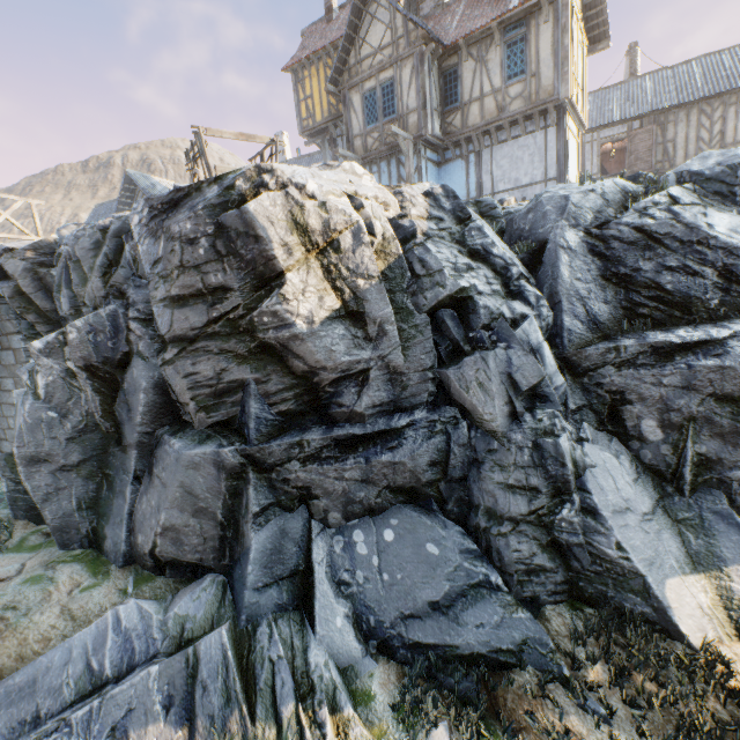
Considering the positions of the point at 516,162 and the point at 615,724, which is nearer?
the point at 615,724

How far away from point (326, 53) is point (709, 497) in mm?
22489

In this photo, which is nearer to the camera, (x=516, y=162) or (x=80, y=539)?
(x=80, y=539)

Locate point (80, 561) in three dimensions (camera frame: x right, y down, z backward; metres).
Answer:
(-5.69, 3.76, -7.27)

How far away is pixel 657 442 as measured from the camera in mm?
6809

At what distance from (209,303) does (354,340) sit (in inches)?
99.2

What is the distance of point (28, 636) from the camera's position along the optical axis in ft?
18.8

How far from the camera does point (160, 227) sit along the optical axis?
6.42 meters

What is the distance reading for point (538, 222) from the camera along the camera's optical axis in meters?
8.41

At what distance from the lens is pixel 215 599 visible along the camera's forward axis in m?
6.23

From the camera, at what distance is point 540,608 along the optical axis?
5.82m

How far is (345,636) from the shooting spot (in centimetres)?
562

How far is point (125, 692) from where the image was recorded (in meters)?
4.71

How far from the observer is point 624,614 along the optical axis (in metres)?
5.54

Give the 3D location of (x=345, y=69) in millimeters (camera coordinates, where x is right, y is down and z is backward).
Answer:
(-1060, -12798, -15781)

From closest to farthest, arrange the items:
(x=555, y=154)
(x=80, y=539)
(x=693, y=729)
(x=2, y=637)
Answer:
1. (x=693, y=729)
2. (x=2, y=637)
3. (x=80, y=539)
4. (x=555, y=154)

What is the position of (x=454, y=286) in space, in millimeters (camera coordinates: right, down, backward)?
(1465, -1445, -6379)

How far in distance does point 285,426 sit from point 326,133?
731 inches

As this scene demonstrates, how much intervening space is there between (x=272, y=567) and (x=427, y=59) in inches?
677

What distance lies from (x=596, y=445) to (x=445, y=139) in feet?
44.5

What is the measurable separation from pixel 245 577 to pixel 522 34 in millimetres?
17945

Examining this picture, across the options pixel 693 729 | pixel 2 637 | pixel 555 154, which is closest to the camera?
pixel 693 729

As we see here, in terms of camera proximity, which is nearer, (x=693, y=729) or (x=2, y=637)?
(x=693, y=729)
